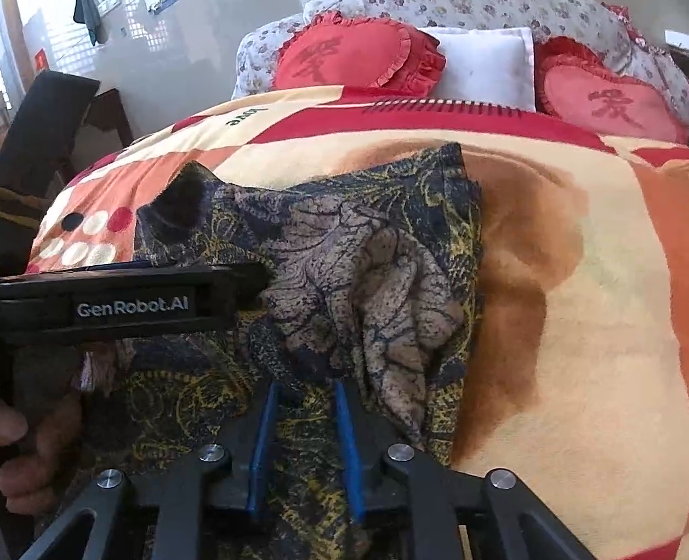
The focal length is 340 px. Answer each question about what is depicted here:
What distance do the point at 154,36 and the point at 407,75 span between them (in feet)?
4.34

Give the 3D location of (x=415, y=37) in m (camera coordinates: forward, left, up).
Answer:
(0.511, -0.147, 0.460)

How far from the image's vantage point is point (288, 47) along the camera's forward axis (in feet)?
2.44

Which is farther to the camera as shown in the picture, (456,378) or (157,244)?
(157,244)

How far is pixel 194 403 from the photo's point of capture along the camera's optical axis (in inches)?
4.39

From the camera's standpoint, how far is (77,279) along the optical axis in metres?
0.07

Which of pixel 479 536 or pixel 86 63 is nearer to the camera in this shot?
pixel 479 536

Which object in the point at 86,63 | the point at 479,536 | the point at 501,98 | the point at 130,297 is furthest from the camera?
the point at 86,63

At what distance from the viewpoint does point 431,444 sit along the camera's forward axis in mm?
96

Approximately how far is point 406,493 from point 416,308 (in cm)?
6.6

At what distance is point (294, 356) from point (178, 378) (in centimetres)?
4.8

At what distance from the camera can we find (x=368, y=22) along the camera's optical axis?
21.52 inches

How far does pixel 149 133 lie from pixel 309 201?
5.829 feet

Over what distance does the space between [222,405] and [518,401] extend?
0.11 meters

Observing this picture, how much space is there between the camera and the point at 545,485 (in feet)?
0.26

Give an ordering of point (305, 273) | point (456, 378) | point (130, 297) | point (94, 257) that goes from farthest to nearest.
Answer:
point (94, 257), point (305, 273), point (456, 378), point (130, 297)

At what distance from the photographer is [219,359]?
121 mm

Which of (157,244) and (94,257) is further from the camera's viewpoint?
(94,257)

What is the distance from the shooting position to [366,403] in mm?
106

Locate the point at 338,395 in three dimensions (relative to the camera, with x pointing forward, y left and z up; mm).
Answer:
(106, 2, -38)

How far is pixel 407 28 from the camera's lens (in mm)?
513

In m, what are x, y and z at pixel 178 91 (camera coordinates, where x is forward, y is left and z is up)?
(1.252, 0.732, 0.894)

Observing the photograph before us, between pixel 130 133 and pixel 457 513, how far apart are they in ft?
6.65
